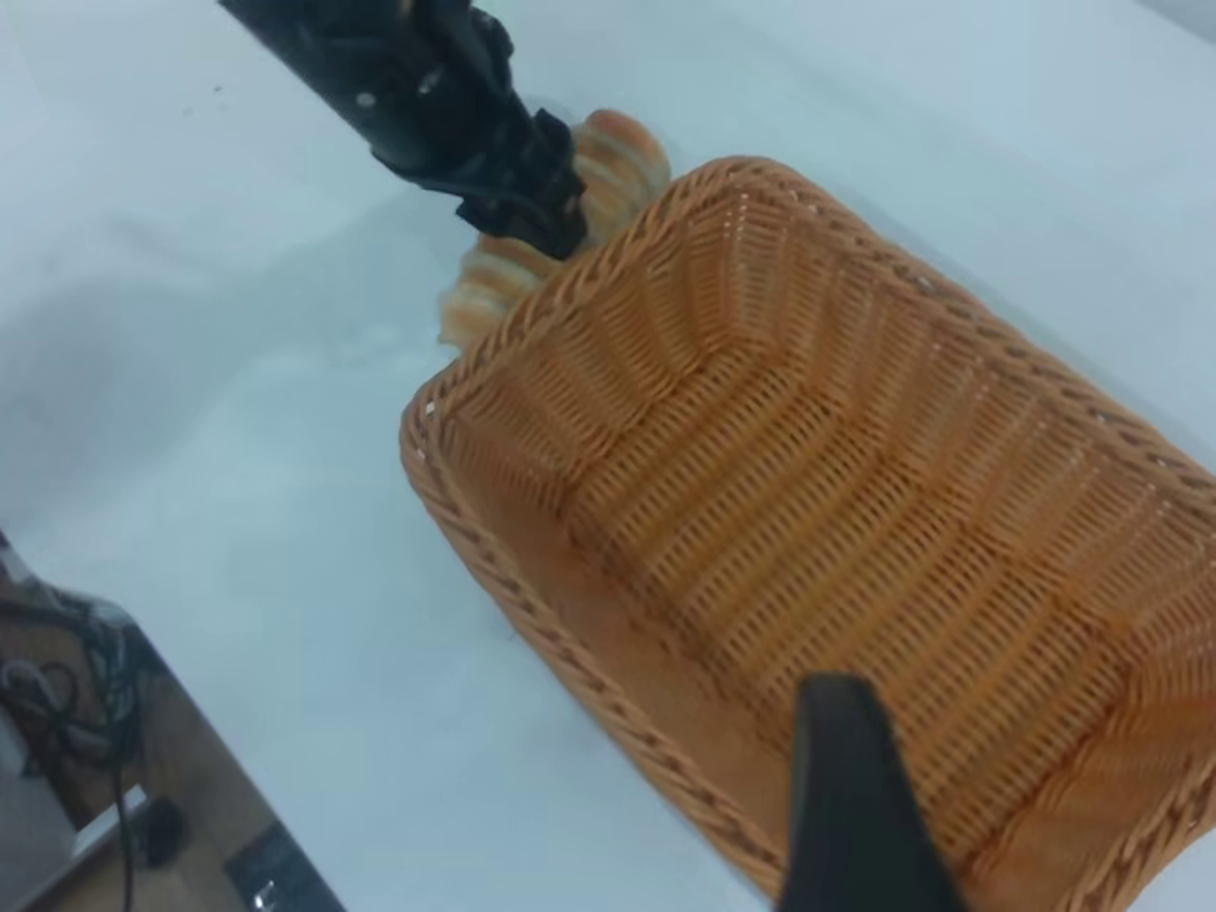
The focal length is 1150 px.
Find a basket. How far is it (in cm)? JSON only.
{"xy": [798, 515], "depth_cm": 48.2}
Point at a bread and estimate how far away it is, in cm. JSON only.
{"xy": [612, 151], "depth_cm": 49.9}
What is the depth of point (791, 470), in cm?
49.2
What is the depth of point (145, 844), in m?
1.286
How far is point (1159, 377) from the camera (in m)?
0.497
